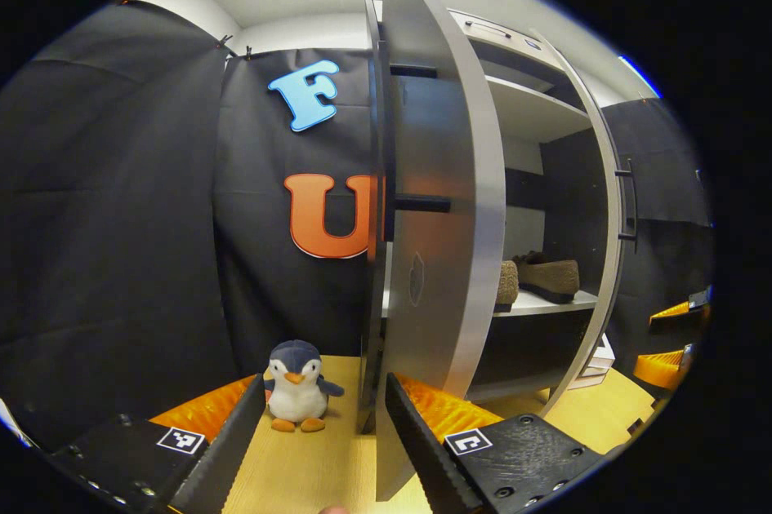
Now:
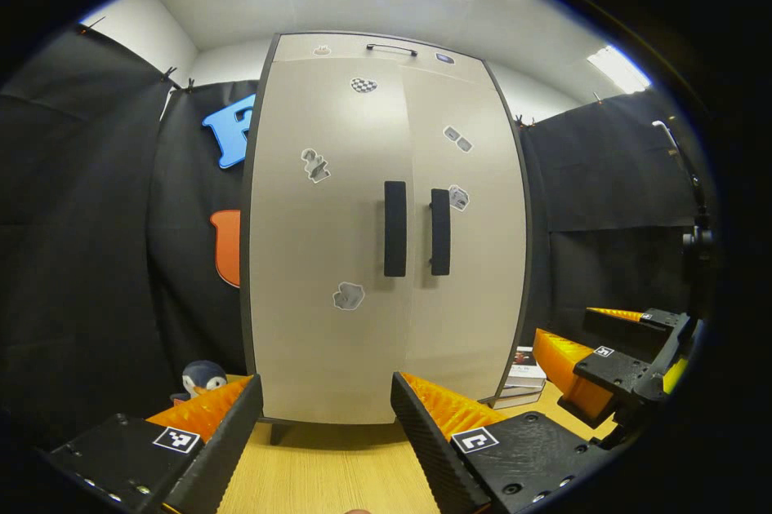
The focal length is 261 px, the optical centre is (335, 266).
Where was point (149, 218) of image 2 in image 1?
[214, 182]
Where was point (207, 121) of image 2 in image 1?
[273, 85]
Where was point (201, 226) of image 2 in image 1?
[274, 190]
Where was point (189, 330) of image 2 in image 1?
[258, 304]
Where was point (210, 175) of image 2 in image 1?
[281, 139]
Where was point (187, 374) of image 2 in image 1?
[277, 357]
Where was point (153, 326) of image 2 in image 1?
[216, 301]
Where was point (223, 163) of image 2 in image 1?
[295, 126]
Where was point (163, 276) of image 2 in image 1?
[230, 246]
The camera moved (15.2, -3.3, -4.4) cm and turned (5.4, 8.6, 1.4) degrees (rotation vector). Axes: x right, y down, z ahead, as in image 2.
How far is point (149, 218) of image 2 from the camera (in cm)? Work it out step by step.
In image 1: (214, 182)
Lens distortion: too large to triangulate
Depth by eye ≈ 73.8 cm
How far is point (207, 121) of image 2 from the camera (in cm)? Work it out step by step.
In image 1: (273, 85)
Lens distortion: too large to triangulate
Depth by eye ≈ 80.3 cm
